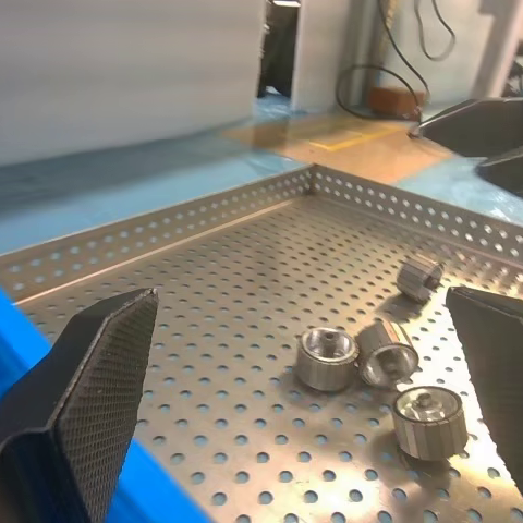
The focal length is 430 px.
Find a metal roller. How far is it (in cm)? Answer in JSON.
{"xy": [326, 360], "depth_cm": 24.6}
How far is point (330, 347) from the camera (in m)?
0.26
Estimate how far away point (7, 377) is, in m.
0.19
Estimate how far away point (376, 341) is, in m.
0.25
